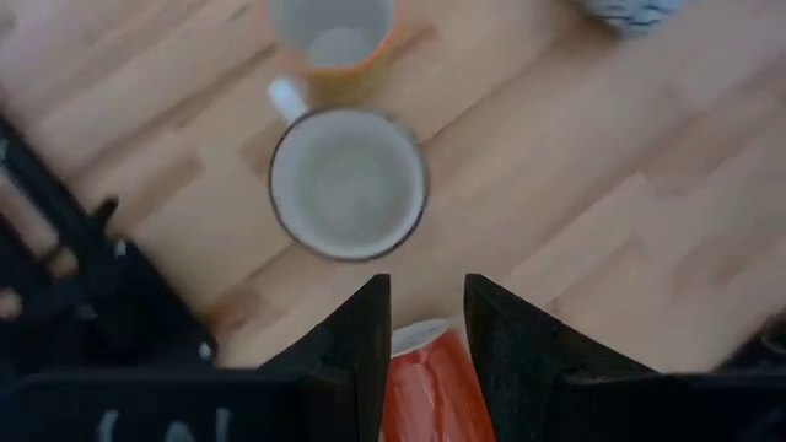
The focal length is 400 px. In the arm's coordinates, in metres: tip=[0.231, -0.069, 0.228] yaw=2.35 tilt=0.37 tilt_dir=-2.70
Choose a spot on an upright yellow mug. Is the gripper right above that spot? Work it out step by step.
Upright yellow mug: at (335, 49)
Where the gripper would land: (386, 257)
Error right in the picture ≈ -0.031 m
Error up in the picture ≈ 0.170 m
Picture right, in the arm's axes = (cos(yaw), sin(yaw)) = (cos(2.35), sin(2.35)) = (-0.703, 0.711)
Picture up, in the arm's axes = (-sin(yaw), cos(yaw)) = (-0.711, -0.703)
Move = error right × picture right + error up × picture up = -0.031 × (-0.703, 0.711) + 0.170 × (-0.711, -0.703) = (-0.099, -0.142) m
Goal = tip + move = (0.231, -0.069) + (-0.099, -0.142) = (0.132, -0.211) m
Length of the move = √((-0.099)² + (-0.142)²) = 0.173 m
Lined up (within 0.02 m)? 0.173 ≥ 0.02, so no
